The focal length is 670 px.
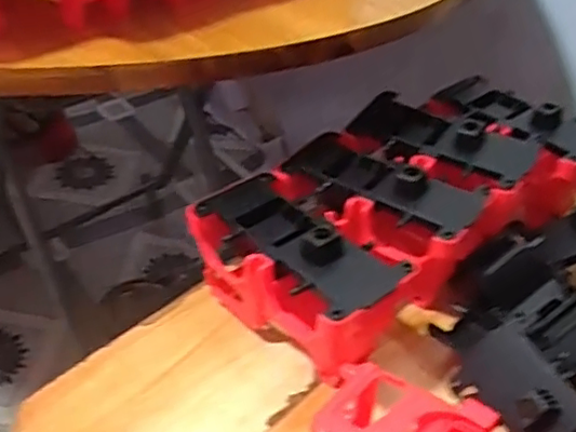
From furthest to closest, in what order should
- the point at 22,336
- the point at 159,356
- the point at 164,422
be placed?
the point at 22,336 > the point at 159,356 > the point at 164,422

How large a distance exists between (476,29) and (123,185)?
0.862 meters

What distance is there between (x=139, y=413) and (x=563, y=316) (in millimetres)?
286

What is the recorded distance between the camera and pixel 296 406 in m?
0.444

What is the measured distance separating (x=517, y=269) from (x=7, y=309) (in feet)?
3.149

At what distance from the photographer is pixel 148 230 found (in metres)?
1.395

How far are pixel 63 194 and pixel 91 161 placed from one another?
0.118 metres

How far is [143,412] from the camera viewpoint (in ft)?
1.447

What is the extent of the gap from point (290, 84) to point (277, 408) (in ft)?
3.523

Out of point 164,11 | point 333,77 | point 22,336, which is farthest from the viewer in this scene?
point 333,77

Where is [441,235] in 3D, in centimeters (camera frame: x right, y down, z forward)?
(10.6, 1.4, 45.9)

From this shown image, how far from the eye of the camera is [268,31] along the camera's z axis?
0.518 m

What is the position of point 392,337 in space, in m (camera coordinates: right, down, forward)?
(0.078, 0.090, 0.494)

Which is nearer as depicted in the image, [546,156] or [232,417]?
[232,417]

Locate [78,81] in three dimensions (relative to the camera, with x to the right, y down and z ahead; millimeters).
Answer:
(-137, -88, 436)

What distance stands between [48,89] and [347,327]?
24.1 cm

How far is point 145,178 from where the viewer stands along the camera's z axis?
155.4 cm

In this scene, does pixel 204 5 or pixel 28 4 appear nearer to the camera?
pixel 28 4

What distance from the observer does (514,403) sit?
401 mm

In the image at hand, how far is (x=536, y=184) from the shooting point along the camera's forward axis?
55.6cm

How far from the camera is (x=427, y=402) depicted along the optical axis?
36.3 centimetres

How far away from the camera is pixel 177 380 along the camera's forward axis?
18.17 inches

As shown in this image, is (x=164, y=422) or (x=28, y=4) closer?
(x=164, y=422)
